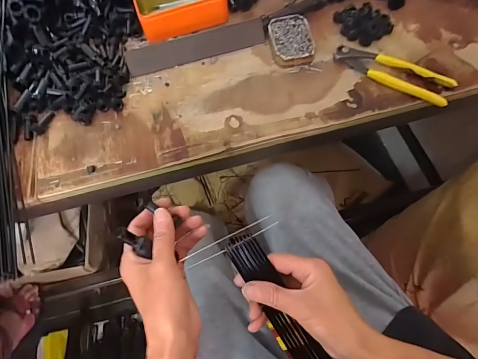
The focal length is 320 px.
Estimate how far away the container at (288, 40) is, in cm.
49.4
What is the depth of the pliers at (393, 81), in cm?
45.7
